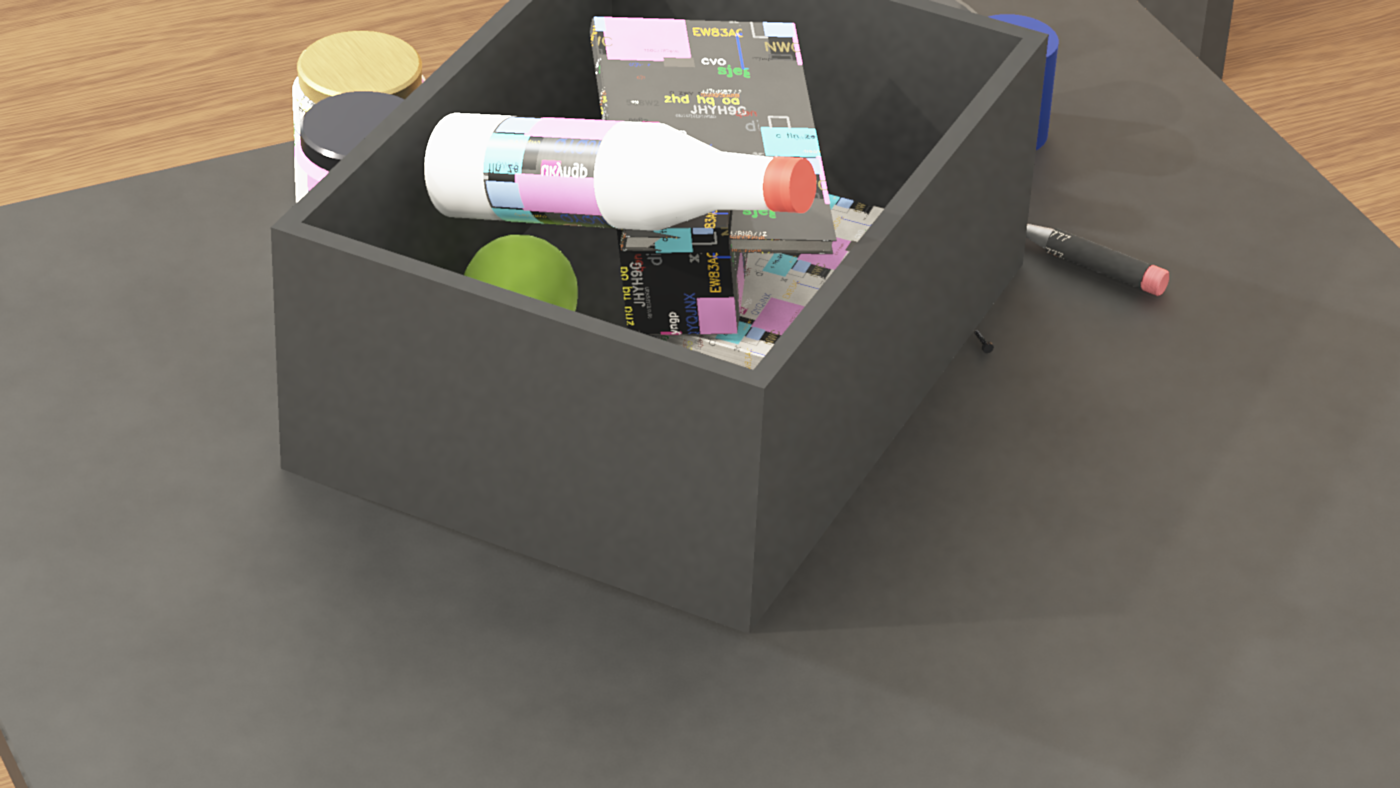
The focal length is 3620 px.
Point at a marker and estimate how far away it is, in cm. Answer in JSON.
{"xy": [1100, 259], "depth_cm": 226.3}
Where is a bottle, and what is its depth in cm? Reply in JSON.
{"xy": [599, 173], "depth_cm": 200.8}
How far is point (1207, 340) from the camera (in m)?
2.222
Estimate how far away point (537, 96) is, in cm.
223.4
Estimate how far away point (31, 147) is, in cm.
364.5
